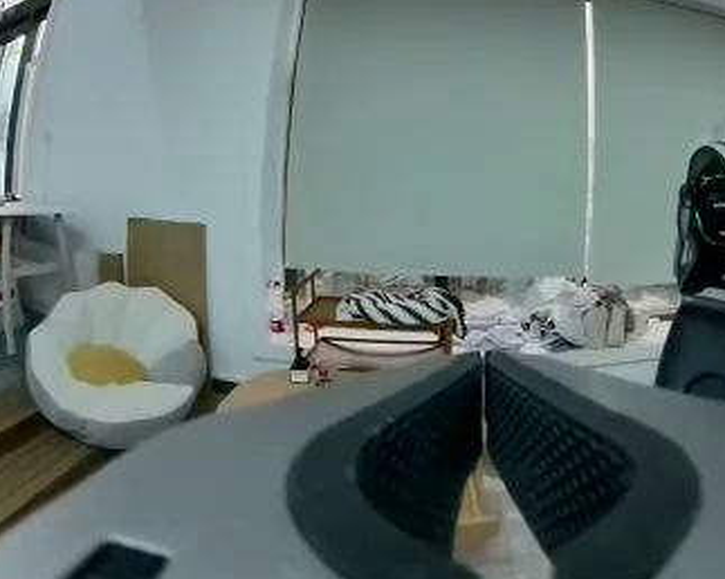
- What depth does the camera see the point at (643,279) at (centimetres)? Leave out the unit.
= 157
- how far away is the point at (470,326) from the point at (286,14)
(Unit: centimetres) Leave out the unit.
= 204
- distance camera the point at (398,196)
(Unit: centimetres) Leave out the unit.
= 179
